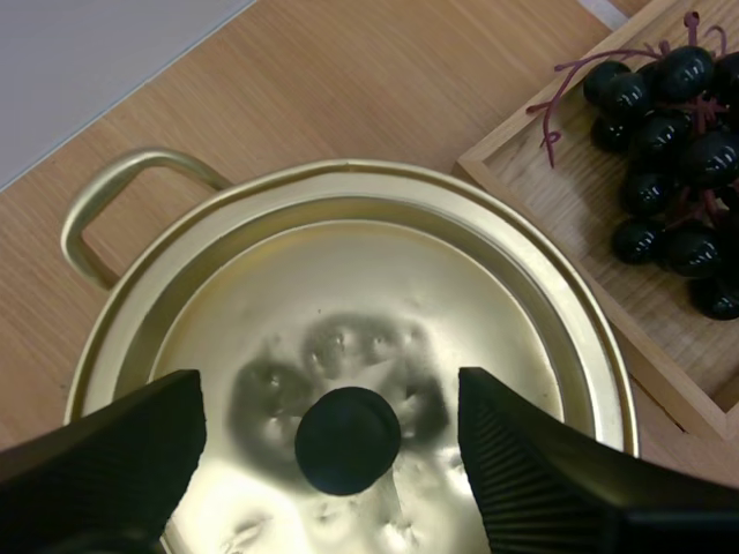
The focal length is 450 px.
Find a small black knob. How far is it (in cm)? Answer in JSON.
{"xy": [348, 439], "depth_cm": 10.8}
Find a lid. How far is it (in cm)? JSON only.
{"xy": [316, 279], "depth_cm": 14.5}
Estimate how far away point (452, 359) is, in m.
0.14
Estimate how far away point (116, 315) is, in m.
0.14
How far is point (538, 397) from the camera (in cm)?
13.7
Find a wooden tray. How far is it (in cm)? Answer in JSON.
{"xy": [681, 354], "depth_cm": 19.8}
